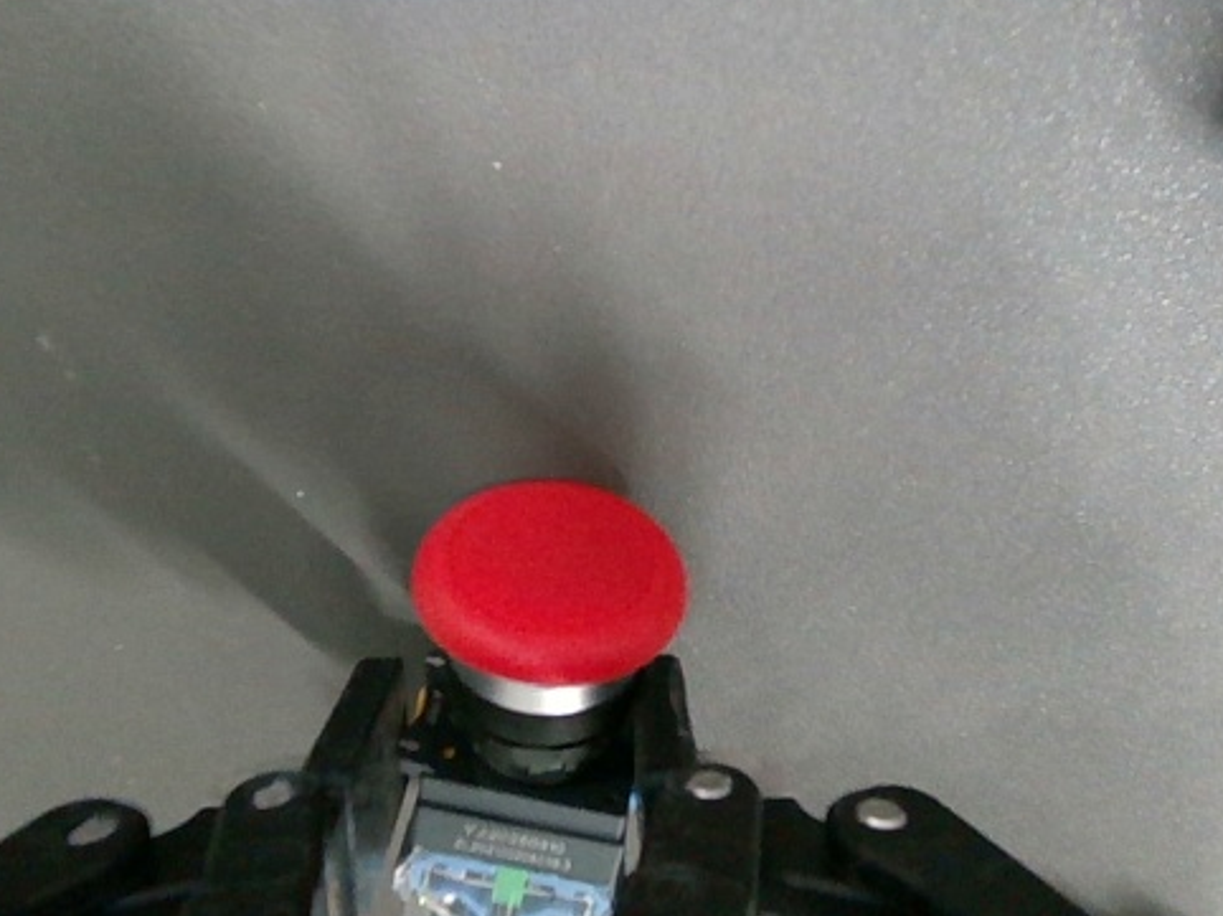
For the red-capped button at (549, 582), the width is 0.039 m.
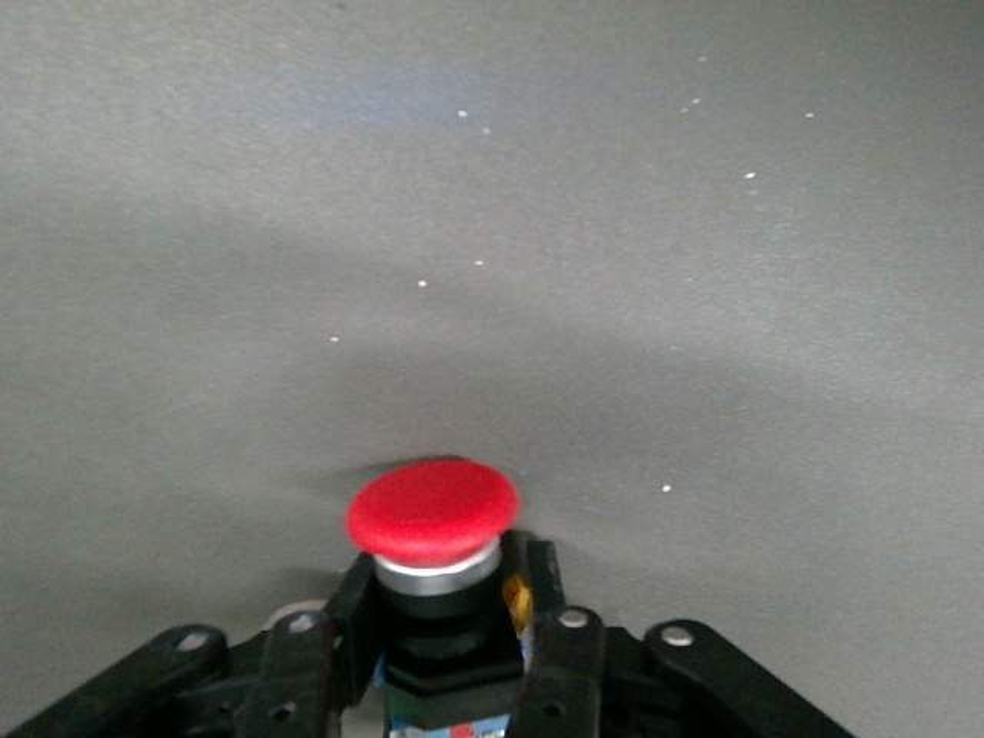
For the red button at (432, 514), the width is 0.040 m.
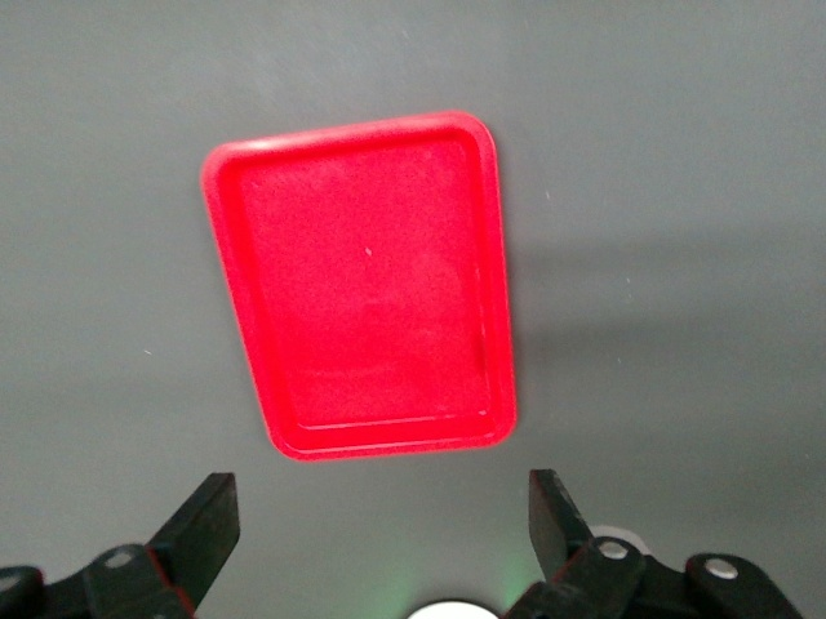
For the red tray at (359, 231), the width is 0.267 m.
